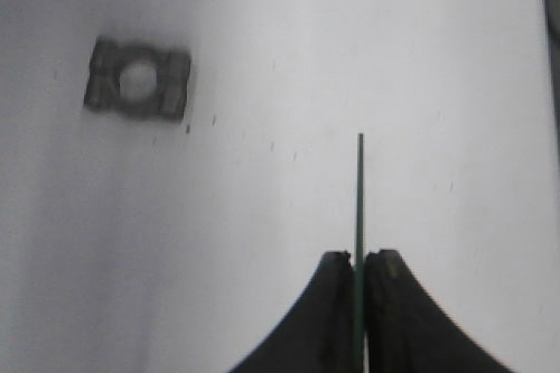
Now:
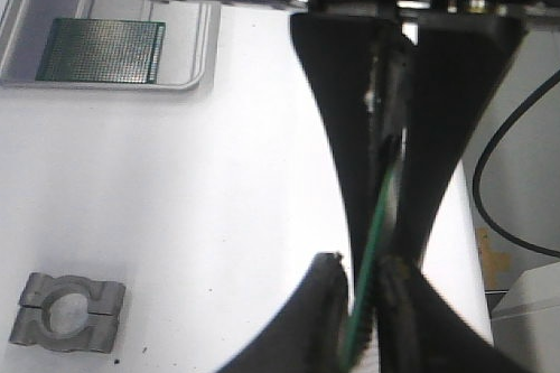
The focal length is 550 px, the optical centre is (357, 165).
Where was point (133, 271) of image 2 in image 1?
[197, 44]
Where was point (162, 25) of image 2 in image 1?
out of view
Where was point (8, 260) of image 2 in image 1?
[72, 30]
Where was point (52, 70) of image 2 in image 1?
out of view
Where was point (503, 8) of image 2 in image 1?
out of view
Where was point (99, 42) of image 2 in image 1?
out of view
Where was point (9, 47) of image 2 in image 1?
out of view
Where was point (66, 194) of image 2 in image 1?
out of view
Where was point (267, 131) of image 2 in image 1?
out of view
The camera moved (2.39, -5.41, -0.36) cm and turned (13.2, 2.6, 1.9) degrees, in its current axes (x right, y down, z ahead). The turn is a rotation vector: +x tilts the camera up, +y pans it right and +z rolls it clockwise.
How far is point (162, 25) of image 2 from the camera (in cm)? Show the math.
Same point in image 1: out of view, so can't triangulate
Depth ~ 43.3 cm
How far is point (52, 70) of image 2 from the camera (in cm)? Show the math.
Same point in image 1: out of view, so can't triangulate
Depth ~ 40.1 cm
